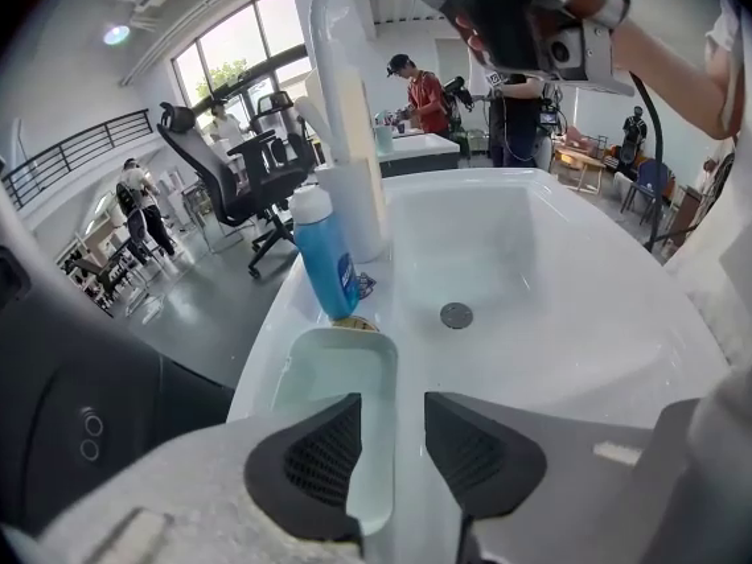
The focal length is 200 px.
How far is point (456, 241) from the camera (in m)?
0.414
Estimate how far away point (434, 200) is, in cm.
37.5
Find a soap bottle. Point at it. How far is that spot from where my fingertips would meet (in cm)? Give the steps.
Where the fingertips would meet: pixel (402, 387), depth ~ 11.0 cm
Soap bottle: pixel (320, 239), depth ~ 12.6 cm
Forward = object depth - fingertip depth = 12.6 - 11.0 = 1.6 cm
Right of the fingertips ~ -5.3 cm
Down from the fingertips ~ -9.1 cm
Total distance = sqrt(forward**2 + right**2 + down**2) = sqrt(1.6**2 + (-5.3)**2 + (-9.1)**2) = 10.7 cm
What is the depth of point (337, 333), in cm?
15.1
